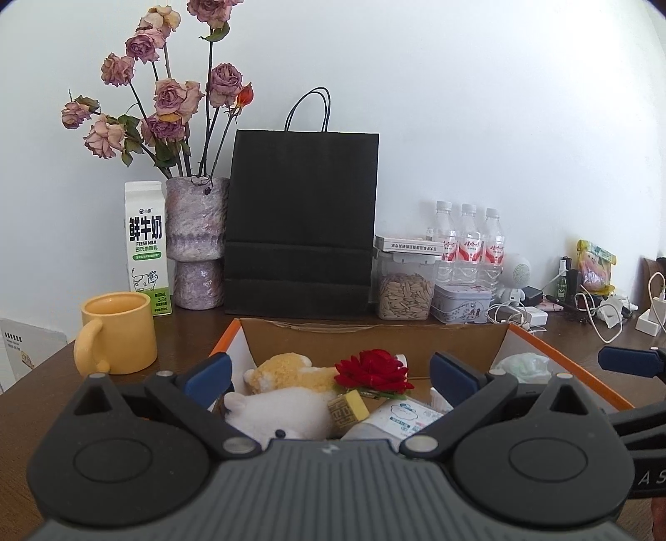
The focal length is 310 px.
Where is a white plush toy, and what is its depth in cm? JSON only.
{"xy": [283, 410], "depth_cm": 19.3}
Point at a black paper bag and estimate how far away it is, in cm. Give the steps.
Location: (302, 221)
Edge pixels: (229, 198), (374, 206)
Apparent span = √((374 − 229)² + (206 − 198)²) = 145 px
True span ≈ 24.8 cm
Distance = focal length × true span ÷ apparent span = 310 × 24.8 ÷ 145 = 53.0 cm
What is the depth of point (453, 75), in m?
0.57
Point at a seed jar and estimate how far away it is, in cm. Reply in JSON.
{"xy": [404, 287], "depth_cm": 53.9}
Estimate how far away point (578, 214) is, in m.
0.65
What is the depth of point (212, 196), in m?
0.50
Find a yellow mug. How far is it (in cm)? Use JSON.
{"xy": [119, 331], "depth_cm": 28.2}
